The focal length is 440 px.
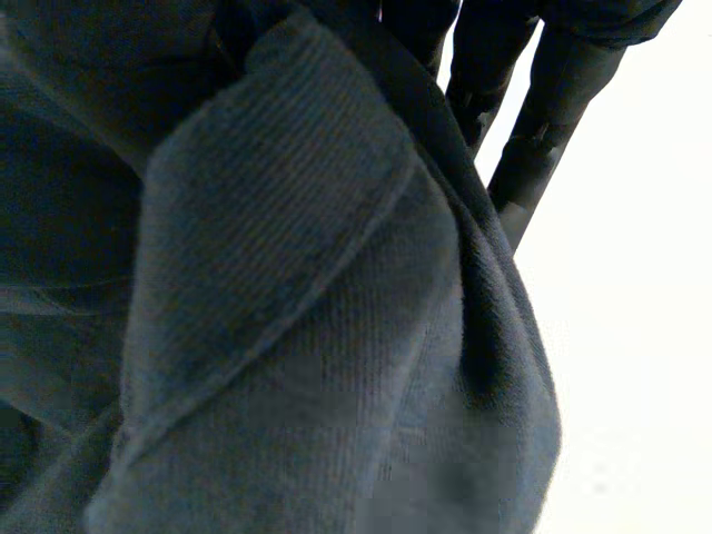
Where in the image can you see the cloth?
[278,310]

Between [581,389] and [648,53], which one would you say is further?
[648,53]

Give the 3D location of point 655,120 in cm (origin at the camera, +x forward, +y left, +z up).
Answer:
(57.4, -40.2, 18.9)

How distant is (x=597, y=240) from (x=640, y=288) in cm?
7.7

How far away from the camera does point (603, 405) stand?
504mm

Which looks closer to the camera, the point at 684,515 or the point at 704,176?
the point at 684,515

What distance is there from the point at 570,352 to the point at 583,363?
19 mm

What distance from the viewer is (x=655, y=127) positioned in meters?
0.57

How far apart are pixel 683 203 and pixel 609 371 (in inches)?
9.64

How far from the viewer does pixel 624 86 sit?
588 mm

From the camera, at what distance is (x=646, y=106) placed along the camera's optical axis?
579 mm

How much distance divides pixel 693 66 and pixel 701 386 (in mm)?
431

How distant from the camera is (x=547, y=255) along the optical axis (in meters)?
0.56

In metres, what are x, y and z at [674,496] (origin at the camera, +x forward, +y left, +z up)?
(0.475, -0.353, -0.255)

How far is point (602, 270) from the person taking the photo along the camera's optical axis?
1.817ft

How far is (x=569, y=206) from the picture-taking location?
22.78 inches

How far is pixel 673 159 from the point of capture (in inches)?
22.32
